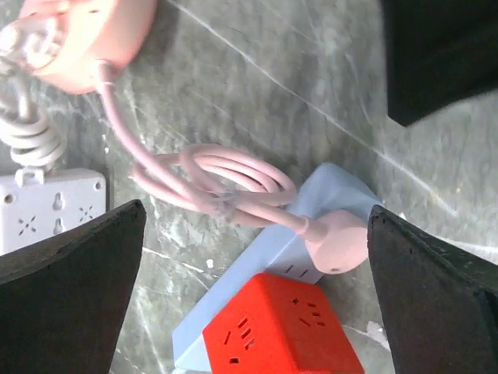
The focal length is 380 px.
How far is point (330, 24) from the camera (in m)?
0.237
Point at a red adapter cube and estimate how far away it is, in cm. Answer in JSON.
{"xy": [276, 334], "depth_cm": 19.0}
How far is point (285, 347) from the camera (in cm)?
18.4
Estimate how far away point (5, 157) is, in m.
0.337
